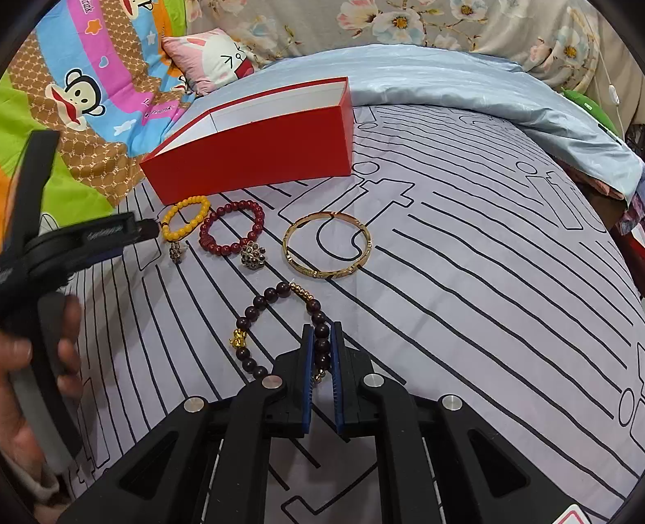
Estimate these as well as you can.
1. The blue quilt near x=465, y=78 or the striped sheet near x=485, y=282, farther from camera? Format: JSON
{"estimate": "blue quilt"}
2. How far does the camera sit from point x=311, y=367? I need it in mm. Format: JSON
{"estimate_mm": 83}
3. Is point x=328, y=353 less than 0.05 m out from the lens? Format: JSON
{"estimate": false}
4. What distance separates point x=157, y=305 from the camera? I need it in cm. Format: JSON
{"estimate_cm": 16.3}
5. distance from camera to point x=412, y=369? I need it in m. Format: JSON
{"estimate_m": 0.107}
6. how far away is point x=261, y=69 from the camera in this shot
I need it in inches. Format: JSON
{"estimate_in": 35.3}
